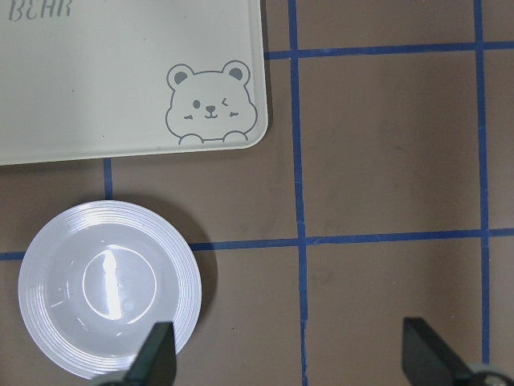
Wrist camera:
The separation between the fingertips and the plate at (108, 271) measures 380 mm.
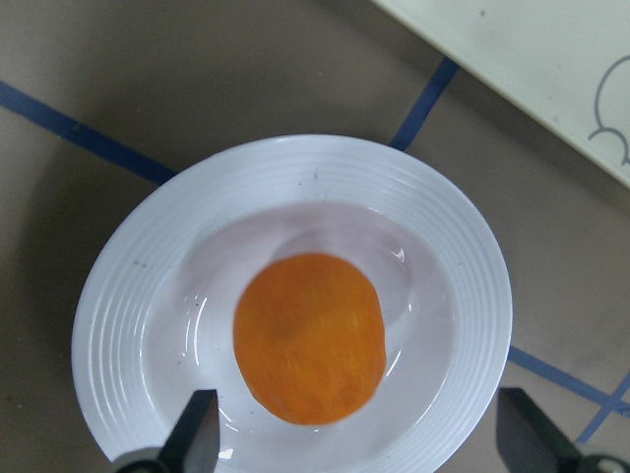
The separation between the fingertips and the orange at (309, 330) measures 72 mm.
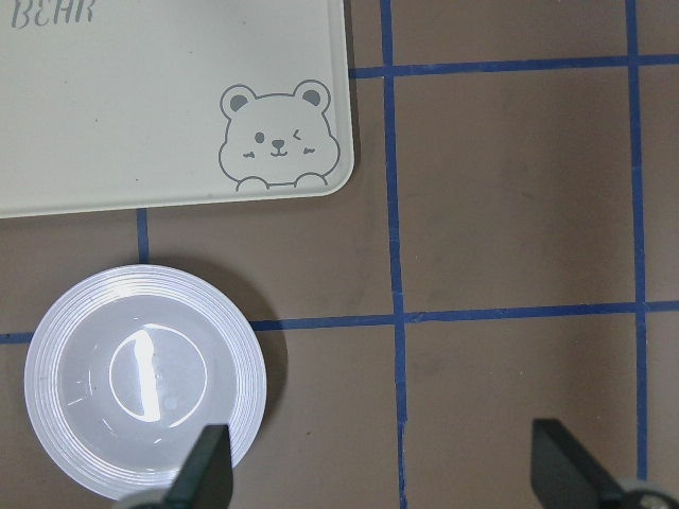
The separation between the fingertips and the plate at (144, 357) measures 379 mm.
